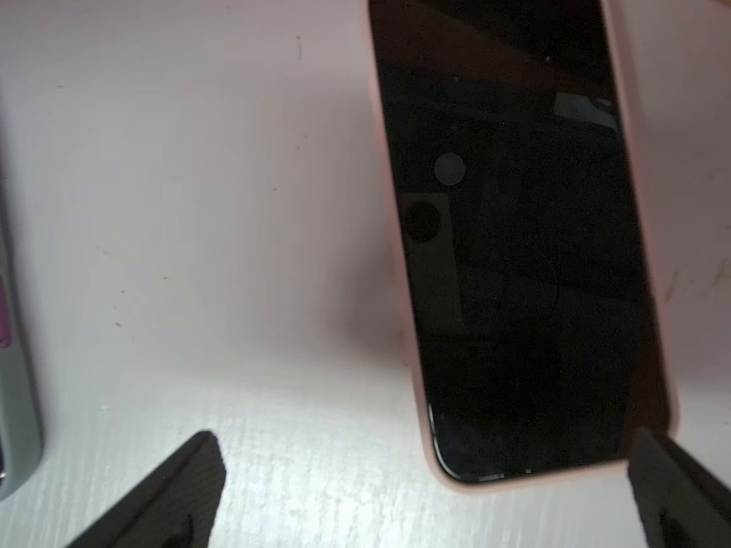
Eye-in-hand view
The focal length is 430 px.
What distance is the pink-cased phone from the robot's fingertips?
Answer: Approximately 3.1 inches.
